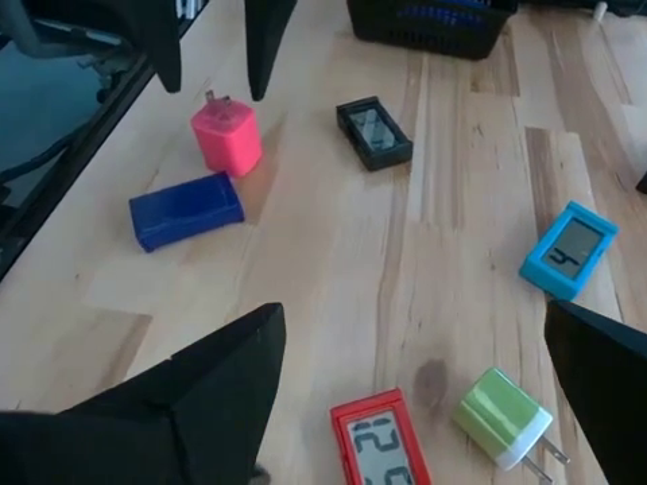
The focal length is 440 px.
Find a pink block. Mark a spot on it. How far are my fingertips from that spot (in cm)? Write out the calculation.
Where the fingertips would meet: pixel (426, 316), depth ~ 10.9 cm
Pink block: pixel (223, 121), depth ~ 28.3 cm
Forward = object depth - fingertip depth = 28.3 - 10.9 = 17.4 cm
Right of the fingertips ~ -11.5 cm
Down from the fingertips ~ -9.6 cm
Straight-line distance = sqrt(forward**2 + right**2 + down**2) = sqrt(17.4**2 + (-11.5)**2 + (-9.6)**2) = 23.0 cm
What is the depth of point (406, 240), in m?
0.283
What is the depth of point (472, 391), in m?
0.200
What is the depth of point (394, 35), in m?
0.407
